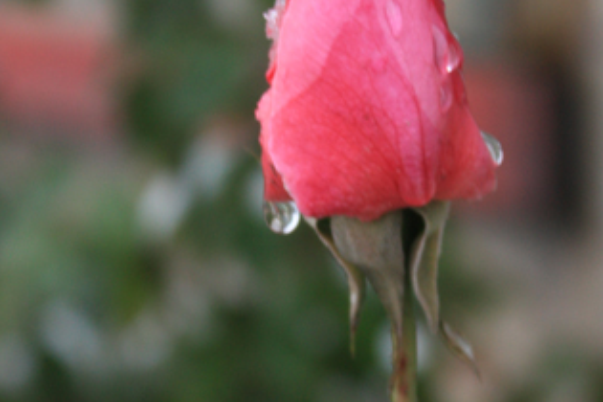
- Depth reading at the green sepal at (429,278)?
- 25.3cm
